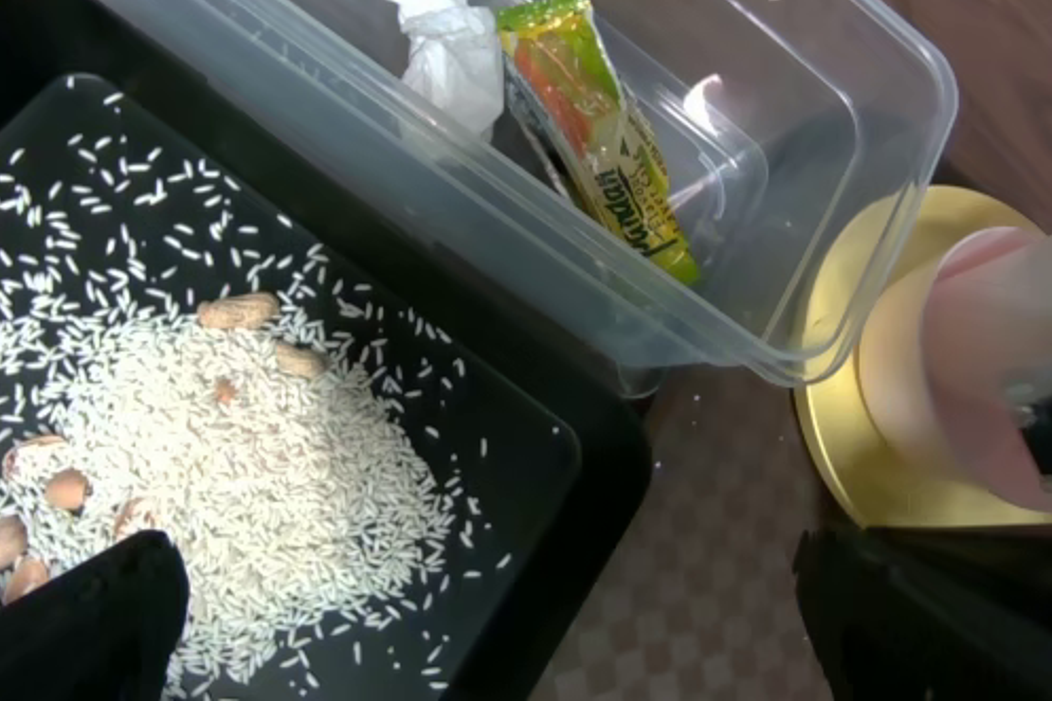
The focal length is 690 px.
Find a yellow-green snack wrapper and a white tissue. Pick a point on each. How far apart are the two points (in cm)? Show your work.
Yellow-green snack wrapper: at (572, 100), depth ≈ 27.6 cm
White tissue: at (454, 73), depth ≈ 25.1 cm
Gap in the image plane ≈ 4.7 cm
Depth gap = 27.6 − 25.1 = 2.5 cm
Distance = √(gap in the image plane² + depth gap²) = √(4.7² + 2.5²) = 5.3 cm
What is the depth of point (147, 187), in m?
0.250
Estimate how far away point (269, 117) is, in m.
0.233
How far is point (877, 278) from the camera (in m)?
0.206
